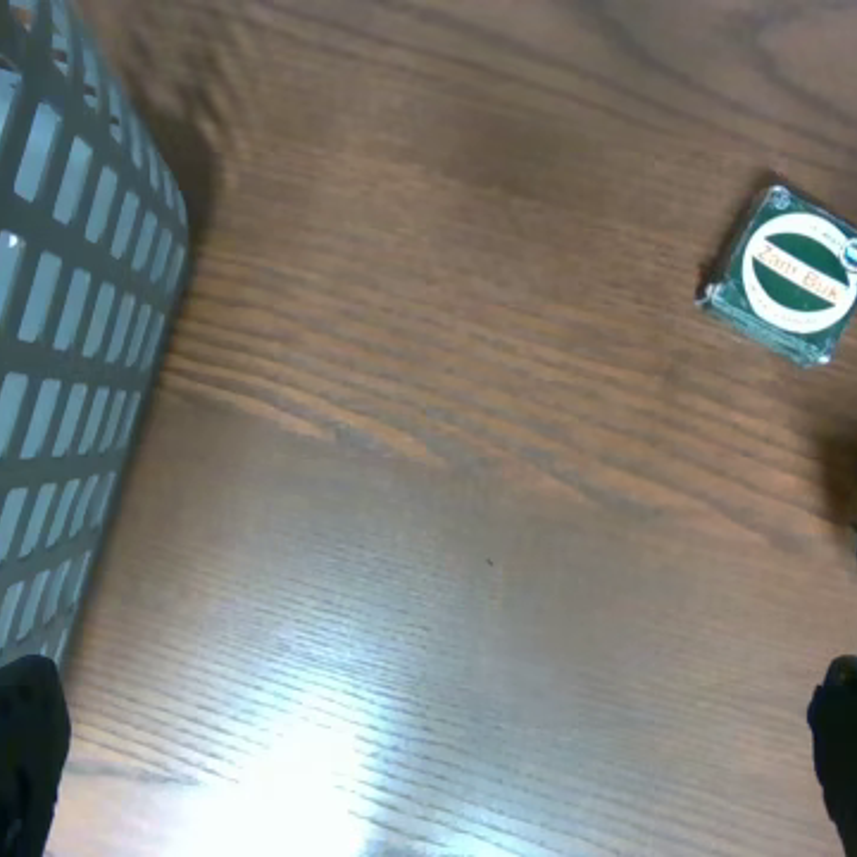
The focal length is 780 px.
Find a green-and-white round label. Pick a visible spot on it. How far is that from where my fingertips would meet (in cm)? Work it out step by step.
Where the fingertips would meet: pixel (425, 704), depth ~ 9.5 cm
Green-and-white round label: pixel (803, 260), depth ~ 36.0 cm
Ahead = object depth - fingertip depth = 36.0 - 9.5 = 26.5 cm
Right of the fingertips ~ 17.4 cm
Down from the fingertips ~ -11.3 cm
Distance = sqrt(ahead**2 + right**2 + down**2) = sqrt(26.5**2 + 17.4**2 + (-11.3)**2) = 33.7 cm
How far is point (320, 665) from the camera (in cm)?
37.9
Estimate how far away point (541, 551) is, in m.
0.38
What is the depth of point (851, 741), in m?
0.09
